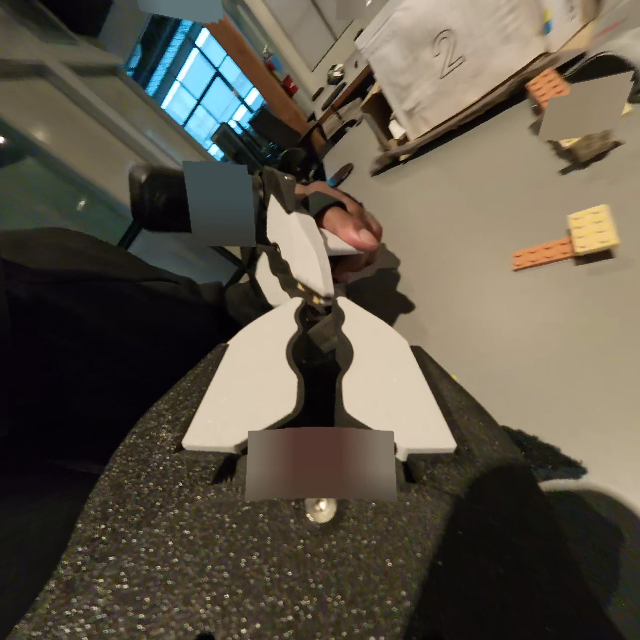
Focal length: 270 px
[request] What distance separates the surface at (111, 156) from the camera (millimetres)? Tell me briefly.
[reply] The depth at the surface at (111, 156) is 2422 millimetres.
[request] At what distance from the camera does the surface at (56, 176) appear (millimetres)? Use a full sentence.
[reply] In this image, the depth of the surface at (56, 176) is roughly 2035 millimetres.
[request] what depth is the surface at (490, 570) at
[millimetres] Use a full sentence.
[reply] The surface at (490, 570) lies at roughly 42 millimetres from the camera.
